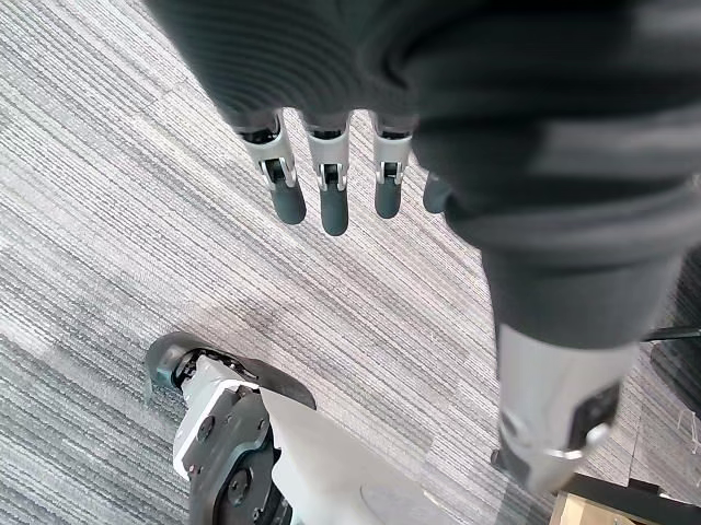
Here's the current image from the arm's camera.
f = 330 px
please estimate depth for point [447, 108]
Roughly 5 centimeters

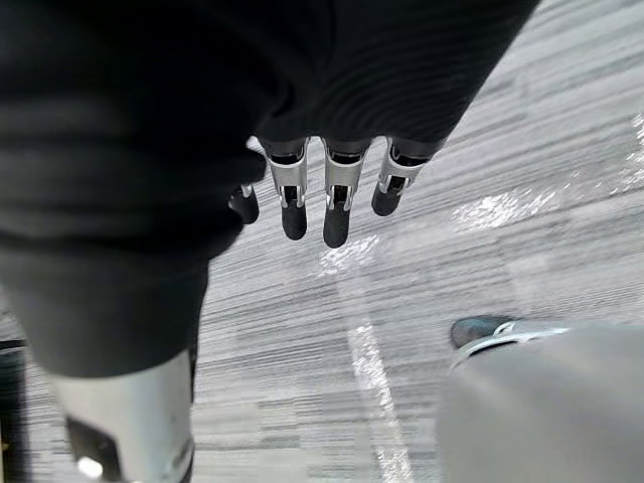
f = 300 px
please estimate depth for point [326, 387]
Roughly 60 centimeters

